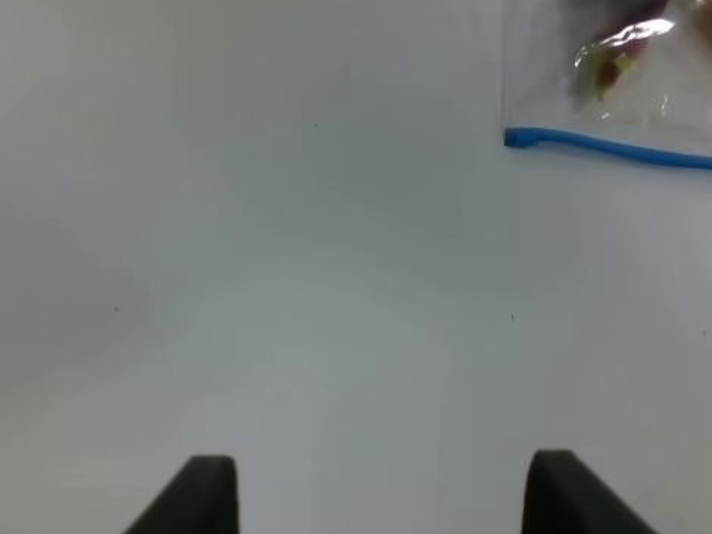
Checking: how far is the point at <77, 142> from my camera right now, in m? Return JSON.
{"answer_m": 0.426}
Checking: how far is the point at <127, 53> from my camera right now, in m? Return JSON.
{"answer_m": 0.464}
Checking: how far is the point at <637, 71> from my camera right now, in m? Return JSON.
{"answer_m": 0.485}
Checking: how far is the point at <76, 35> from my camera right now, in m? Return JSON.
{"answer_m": 0.469}
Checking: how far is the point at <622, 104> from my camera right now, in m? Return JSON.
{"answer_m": 0.469}
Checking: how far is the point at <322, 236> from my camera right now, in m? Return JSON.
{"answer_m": 0.403}
